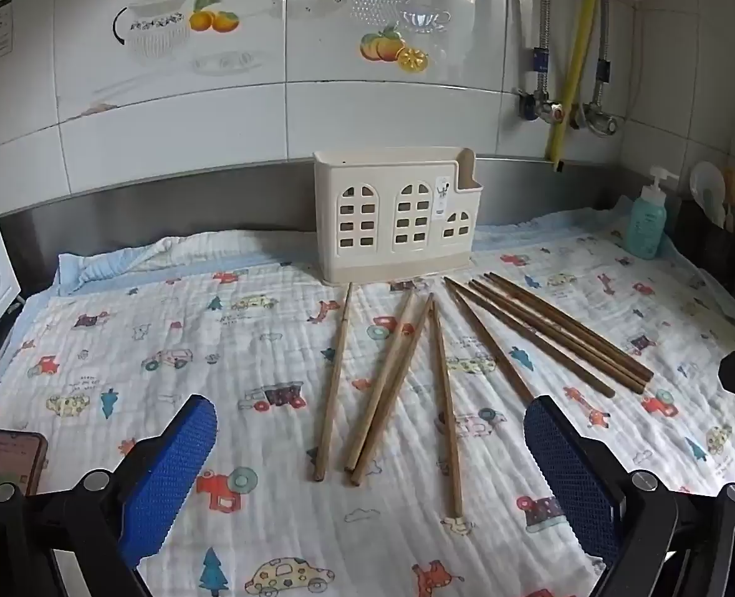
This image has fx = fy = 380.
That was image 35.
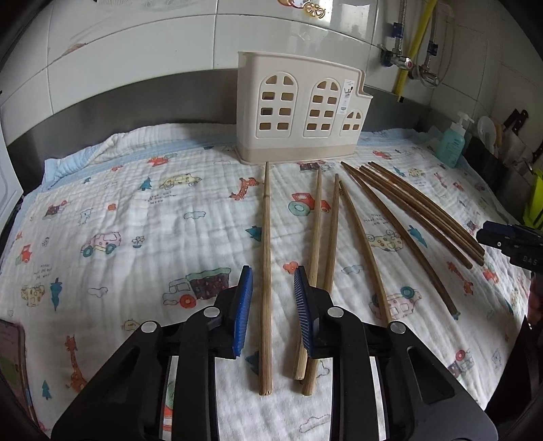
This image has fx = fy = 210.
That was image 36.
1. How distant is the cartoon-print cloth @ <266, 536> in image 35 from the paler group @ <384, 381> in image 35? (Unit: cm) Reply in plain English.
Just about 15.8 cm.
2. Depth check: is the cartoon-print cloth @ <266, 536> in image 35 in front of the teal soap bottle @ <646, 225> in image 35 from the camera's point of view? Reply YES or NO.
YES
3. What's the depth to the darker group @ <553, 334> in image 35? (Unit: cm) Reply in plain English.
36.3 cm from the camera.
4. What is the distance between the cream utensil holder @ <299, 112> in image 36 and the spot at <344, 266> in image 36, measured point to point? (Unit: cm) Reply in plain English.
I get 18.1 cm.
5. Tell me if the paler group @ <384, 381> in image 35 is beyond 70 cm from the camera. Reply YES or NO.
NO
